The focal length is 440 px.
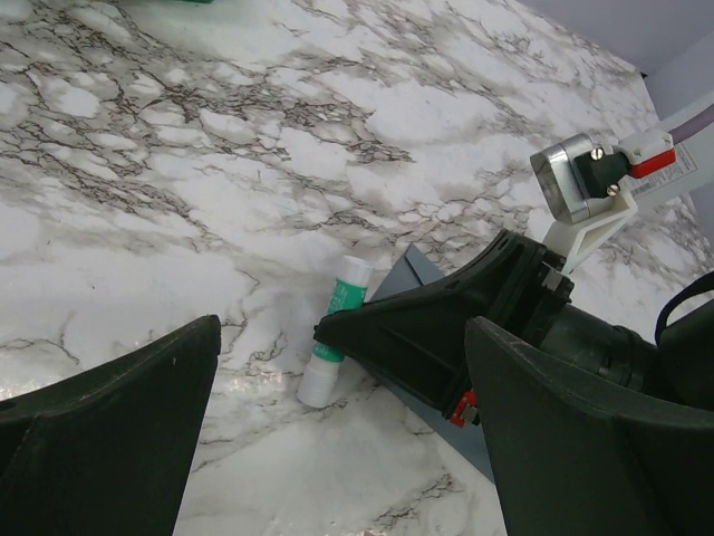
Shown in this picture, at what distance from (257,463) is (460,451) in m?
0.147

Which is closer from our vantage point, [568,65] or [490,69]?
[490,69]

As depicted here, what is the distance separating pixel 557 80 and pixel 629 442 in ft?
2.133

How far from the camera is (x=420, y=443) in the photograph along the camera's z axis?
299 millimetres

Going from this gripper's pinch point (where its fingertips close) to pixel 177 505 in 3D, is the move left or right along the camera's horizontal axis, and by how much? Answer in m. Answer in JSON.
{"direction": "left", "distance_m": 0.043}

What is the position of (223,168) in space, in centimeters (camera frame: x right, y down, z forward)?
(-9.3, -7.2, 29.8)

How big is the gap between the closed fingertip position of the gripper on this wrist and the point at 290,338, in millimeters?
138

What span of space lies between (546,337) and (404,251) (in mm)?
157

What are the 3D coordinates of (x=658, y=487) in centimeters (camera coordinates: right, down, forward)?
(3.9, 2.8, 5.7)

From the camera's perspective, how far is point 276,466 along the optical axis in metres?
0.249

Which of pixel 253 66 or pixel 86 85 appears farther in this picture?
pixel 253 66

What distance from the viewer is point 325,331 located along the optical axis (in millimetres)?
245

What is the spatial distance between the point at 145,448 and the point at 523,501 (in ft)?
0.286

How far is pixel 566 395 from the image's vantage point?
8.2cm

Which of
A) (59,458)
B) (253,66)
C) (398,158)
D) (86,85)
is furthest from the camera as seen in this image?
(398,158)

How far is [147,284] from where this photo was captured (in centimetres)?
24.8

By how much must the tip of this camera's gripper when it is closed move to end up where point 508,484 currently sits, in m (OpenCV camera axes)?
(0.044, 0.035, -0.039)

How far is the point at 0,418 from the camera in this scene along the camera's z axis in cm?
6.7

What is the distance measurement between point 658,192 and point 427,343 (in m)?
0.366

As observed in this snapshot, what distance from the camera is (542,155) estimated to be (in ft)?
0.718

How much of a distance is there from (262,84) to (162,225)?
0.482 feet

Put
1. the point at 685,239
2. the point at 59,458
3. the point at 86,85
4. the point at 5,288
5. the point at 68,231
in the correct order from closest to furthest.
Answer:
the point at 59,458
the point at 5,288
the point at 68,231
the point at 86,85
the point at 685,239

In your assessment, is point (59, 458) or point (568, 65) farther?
point (568, 65)

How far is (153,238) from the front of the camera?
259mm

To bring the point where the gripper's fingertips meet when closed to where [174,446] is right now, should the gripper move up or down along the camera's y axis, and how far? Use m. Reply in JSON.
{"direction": "down", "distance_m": 0.027}

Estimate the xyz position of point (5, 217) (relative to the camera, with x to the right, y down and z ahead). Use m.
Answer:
(-0.185, -0.029, 0.225)

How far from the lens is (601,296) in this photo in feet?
1.535
